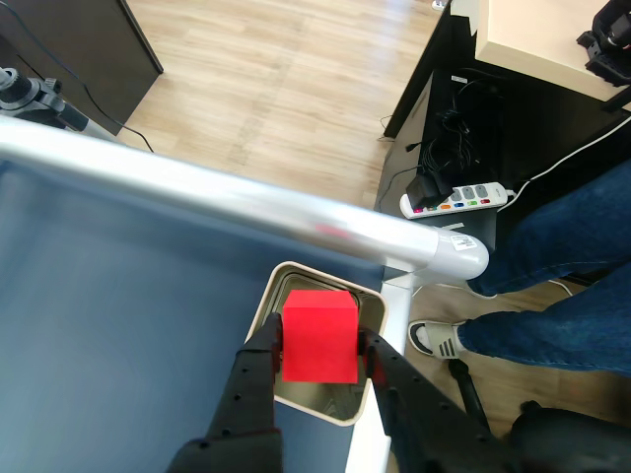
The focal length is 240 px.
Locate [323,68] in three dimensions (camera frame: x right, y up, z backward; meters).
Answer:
(0.066, 0.720, -1.032)

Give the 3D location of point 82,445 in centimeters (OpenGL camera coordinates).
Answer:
(-17.7, -16.4, -18.4)

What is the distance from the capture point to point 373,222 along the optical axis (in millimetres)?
143

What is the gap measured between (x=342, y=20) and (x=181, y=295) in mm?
1378

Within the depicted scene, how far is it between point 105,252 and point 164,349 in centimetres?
9.6

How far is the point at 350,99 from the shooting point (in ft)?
3.334

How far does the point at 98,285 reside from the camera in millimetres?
201

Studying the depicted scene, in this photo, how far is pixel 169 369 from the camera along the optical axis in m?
0.193

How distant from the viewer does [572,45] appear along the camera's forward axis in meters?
0.269

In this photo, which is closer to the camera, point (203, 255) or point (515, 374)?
point (203, 255)

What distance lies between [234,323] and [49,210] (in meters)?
0.186

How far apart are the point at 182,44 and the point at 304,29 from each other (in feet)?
1.720

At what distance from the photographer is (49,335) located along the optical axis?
19.3cm

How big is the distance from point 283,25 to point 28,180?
4.058 ft

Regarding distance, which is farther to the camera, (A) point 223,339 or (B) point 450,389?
(B) point 450,389

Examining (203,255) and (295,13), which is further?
(295,13)

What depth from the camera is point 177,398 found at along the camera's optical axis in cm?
19.0

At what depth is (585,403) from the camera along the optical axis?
81.3cm

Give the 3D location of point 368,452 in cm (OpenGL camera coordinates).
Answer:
(4.9, -17.6, -19.6)

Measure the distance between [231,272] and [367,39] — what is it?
130.0cm

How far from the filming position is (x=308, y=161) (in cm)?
95.9
